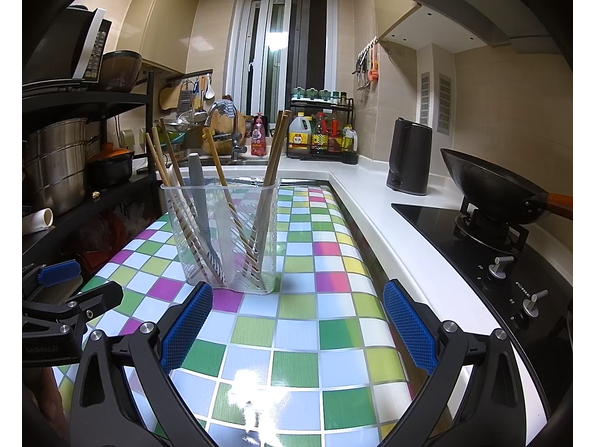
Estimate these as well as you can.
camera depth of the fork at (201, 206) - 23.2 cm.
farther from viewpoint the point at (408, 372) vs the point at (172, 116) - The point at (172, 116).
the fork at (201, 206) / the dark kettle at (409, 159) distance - 61.9 cm.
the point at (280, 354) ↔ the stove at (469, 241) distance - 40.3 cm.
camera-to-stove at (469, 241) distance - 32.2 cm.
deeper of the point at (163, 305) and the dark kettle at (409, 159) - The dark kettle at (409, 159).
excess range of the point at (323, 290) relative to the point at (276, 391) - 13.5 cm.
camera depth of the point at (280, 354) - 19.4 cm.
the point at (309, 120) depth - 114.2 cm.
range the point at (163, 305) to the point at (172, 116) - 149.3 cm.
